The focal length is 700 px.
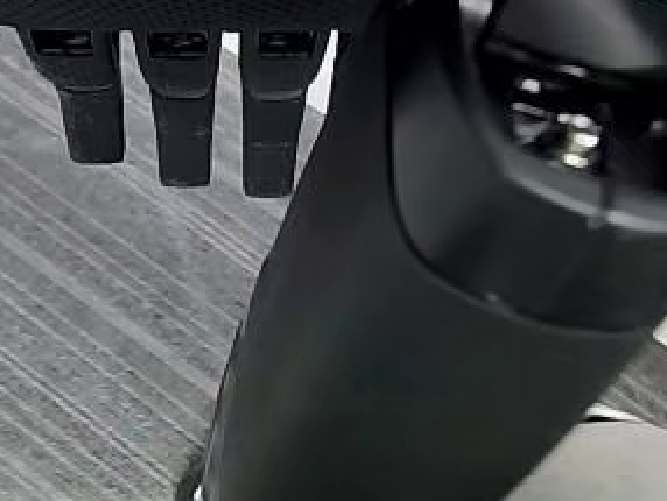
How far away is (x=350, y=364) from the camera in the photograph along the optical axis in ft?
0.29

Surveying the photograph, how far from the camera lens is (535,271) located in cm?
6.8

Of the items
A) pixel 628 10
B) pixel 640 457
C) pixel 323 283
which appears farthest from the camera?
pixel 640 457

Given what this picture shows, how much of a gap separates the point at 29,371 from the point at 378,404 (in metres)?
0.57

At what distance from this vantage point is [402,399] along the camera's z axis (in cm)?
9.1

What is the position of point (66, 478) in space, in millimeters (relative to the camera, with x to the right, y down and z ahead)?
(-218, 186, 584)

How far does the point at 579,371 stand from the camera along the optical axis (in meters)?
0.08

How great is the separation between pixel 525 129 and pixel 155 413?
23.06 inches

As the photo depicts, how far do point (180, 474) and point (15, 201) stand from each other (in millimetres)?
274

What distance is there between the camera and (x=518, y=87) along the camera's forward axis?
63 millimetres

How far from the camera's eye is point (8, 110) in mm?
613

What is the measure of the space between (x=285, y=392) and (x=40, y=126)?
1.940 feet

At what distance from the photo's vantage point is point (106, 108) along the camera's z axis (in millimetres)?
137

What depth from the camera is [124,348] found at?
607 mm

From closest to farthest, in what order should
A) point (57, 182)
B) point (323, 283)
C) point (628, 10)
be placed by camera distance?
point (628, 10)
point (323, 283)
point (57, 182)

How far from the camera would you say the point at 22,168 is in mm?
610

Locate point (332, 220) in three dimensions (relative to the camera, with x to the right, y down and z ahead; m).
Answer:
(0.000, -0.003, 0.074)

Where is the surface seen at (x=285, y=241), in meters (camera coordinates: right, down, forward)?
(-0.006, -0.001, 0.086)

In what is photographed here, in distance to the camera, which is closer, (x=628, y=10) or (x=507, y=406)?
(x=628, y=10)

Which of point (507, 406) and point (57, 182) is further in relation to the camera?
point (57, 182)

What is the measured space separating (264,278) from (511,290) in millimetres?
36

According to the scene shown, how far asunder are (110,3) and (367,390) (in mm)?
56
